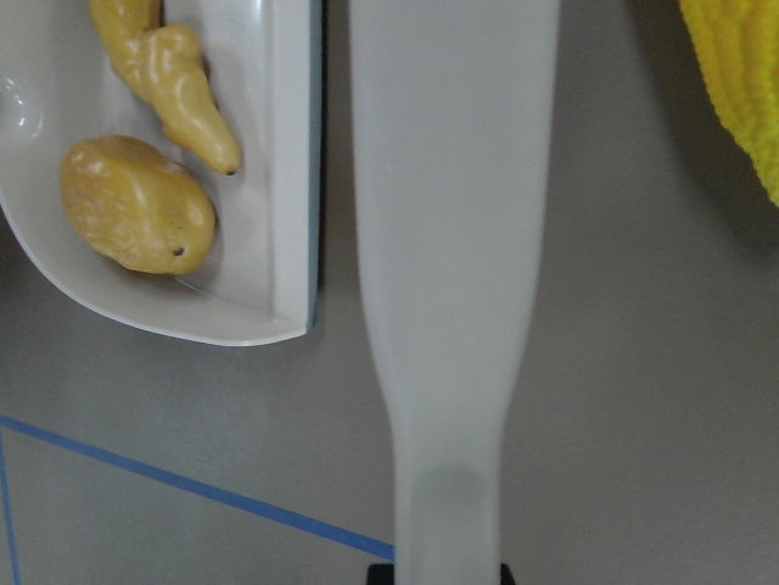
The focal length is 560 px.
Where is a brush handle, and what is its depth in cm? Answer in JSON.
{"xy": [464, 271], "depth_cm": 11.2}
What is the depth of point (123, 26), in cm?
29.4
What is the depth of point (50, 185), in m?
0.326
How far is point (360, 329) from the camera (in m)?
0.301
